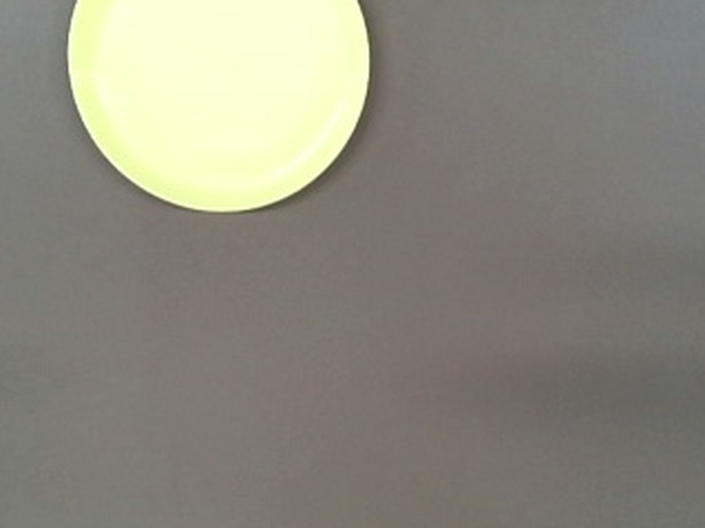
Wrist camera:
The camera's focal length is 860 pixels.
**Would the surface at x=564, y=215 be more than 1000 millimetres from the camera in this shot?**
no

**Range to the surface at x=566, y=131? Roughly is fine.**
about 554 millimetres

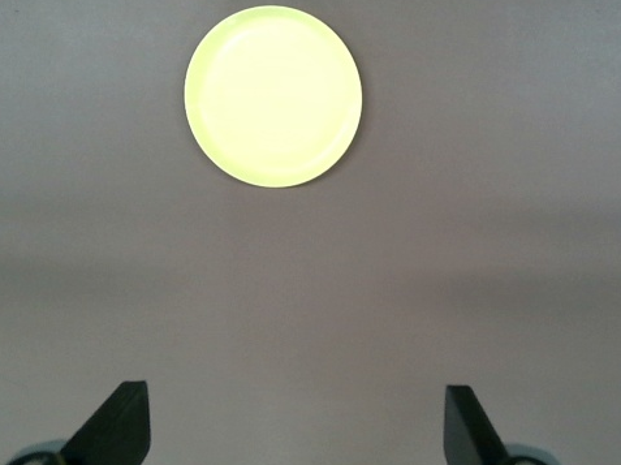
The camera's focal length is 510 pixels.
**Would the surface at x=444, y=57 be more than 300 millimetres from the camera in this shot?**
yes

**Range to the surface at x=121, y=327? Roughly is fine.**
about 622 millimetres

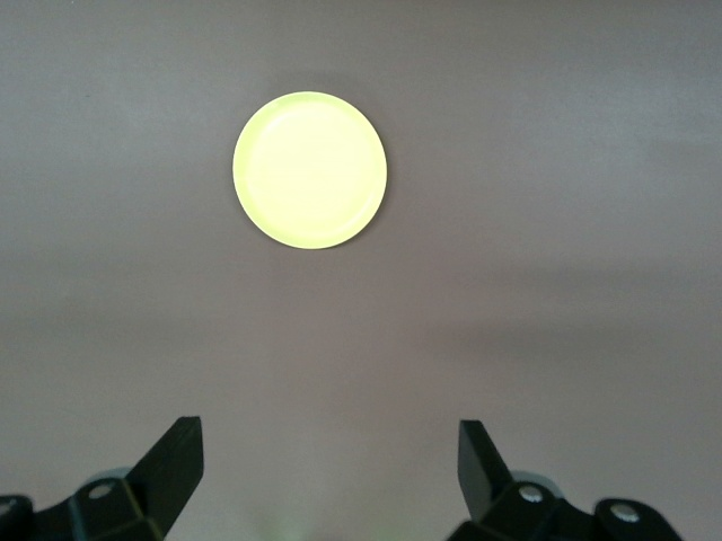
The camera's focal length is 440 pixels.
**Would the surface at x=463, y=263 be more than 1000 millimetres from the camera in this shot?**
no

**Range to the surface at x=386, y=113? Roughly is fine.**
about 527 millimetres

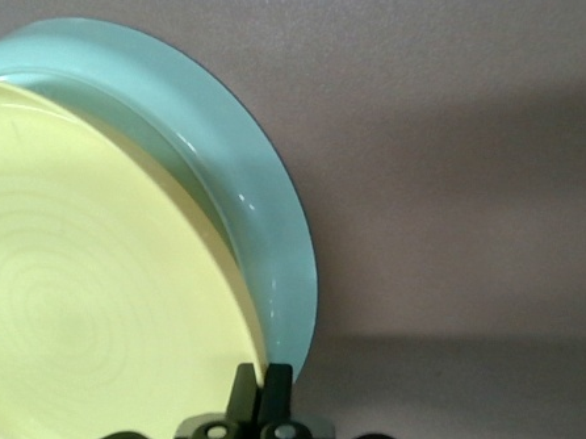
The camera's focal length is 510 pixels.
**Would the surface at x=343, y=220 be more than 76 millimetres from the camera in this shot?**
yes

**Range to the surface at x=154, y=12? Roughly is fine.**
about 167 millimetres

